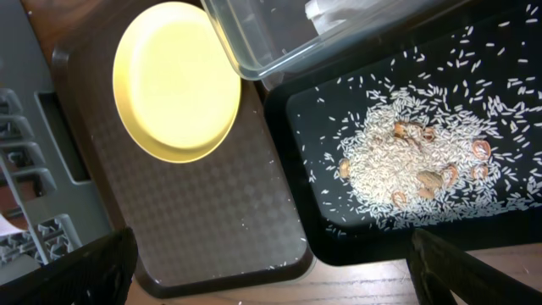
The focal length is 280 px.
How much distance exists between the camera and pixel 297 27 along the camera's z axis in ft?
0.922

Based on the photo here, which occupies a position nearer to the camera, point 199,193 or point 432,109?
point 432,109

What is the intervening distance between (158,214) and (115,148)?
116 millimetres

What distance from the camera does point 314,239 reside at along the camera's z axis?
306mm

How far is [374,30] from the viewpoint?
238mm

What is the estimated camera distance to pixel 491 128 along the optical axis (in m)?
0.235

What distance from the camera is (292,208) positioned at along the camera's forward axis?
31.7 centimetres

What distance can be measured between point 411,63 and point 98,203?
45.8cm

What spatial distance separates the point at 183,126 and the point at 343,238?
23.4 centimetres

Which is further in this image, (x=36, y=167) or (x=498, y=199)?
(x=36, y=167)

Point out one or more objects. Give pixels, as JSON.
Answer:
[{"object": "white napkin", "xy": [326, 10]}]

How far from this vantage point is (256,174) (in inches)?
12.83

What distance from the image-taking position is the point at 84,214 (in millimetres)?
399

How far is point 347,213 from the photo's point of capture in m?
0.295

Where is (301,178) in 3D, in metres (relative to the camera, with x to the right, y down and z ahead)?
(0.037, 0.030, 0.306)

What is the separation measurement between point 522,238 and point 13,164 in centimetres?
56.5

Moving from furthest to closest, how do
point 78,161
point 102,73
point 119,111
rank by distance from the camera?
point 78,161
point 102,73
point 119,111

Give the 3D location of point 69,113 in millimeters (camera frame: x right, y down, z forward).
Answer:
(-306, -59, 418)
